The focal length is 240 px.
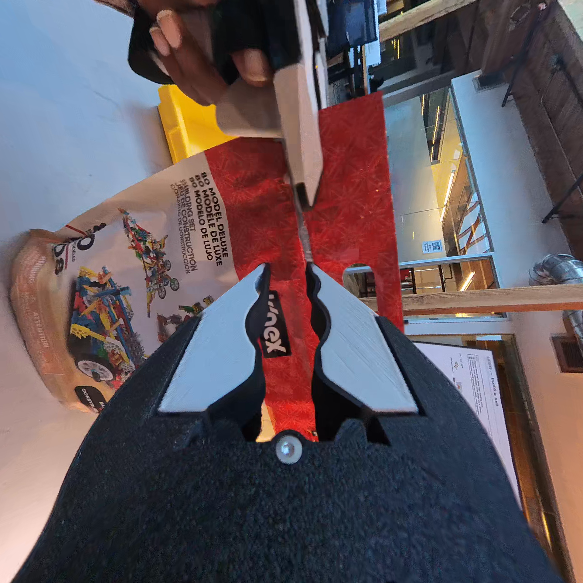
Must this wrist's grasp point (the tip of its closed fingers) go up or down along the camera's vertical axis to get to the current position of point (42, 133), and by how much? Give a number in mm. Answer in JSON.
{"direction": "up", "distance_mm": 163}

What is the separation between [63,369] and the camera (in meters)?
0.237

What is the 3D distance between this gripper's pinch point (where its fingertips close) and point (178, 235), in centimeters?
8.8

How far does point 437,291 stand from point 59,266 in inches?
214.27

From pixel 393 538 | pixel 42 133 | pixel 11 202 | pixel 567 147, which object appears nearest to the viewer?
pixel 393 538

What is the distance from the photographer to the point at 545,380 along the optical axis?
2.855 metres

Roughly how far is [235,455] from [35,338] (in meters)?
0.296

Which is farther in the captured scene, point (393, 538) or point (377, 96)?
point (377, 96)

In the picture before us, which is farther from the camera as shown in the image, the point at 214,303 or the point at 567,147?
the point at 567,147

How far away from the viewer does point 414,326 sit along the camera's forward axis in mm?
3571

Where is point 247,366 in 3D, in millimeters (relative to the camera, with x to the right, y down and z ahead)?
(-13, 23, 74)

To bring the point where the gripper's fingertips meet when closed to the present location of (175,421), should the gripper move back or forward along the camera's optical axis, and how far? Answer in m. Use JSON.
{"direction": "back", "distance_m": 0.092}

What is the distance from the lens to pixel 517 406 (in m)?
3.172

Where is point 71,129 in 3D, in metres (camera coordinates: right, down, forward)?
(-0.270, -0.199, 0.301)

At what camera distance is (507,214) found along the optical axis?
3612 millimetres

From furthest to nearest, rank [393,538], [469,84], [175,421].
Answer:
[469,84], [175,421], [393,538]

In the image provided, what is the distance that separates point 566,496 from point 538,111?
17.351 feet

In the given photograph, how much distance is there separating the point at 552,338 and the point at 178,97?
4259mm

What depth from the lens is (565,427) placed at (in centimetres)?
267.2

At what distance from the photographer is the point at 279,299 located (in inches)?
6.37

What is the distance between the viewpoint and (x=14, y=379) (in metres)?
0.238

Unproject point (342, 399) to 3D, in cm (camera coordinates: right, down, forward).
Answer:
(1.4, 3.0, 6.7)

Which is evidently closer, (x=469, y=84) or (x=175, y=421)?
(x=175, y=421)

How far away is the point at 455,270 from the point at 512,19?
3.974 m

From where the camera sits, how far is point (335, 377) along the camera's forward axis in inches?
2.81

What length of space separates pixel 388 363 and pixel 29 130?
416 mm

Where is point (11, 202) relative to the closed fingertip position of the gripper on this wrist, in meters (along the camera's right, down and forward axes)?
(-0.283, -0.075, 0.094)
